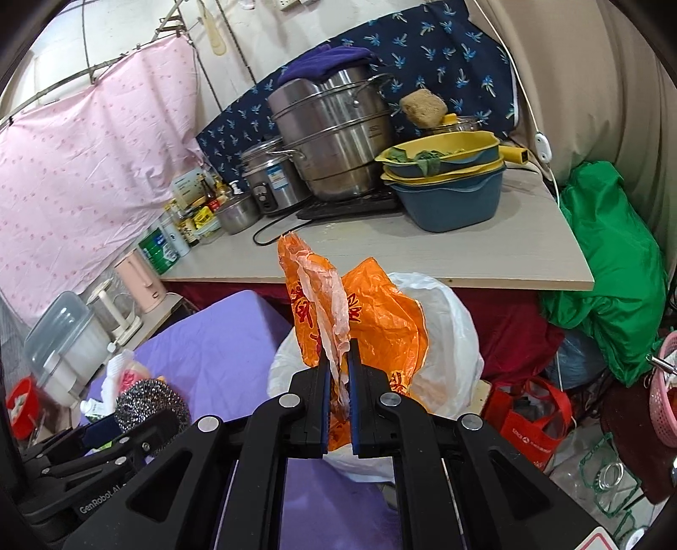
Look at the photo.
[request] How long would a straight line from the spot at pixel (528, 418) to the spot at pixel (227, 267) be?
[A] 1.325 metres
[B] 0.877 metres
[C] 0.580 metres
[reply] [B]
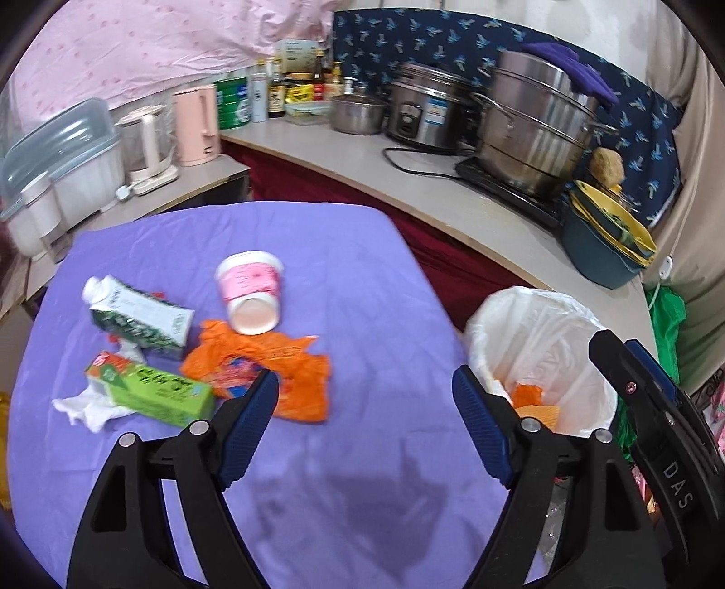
[request] How long would a straight line from the spot at pixel (350, 67) to the spot at pixel (288, 104) be?
[A] 0.416 metres
[B] 0.093 metres
[C] 0.196 metres
[D] 0.044 metres
[reply] [A]
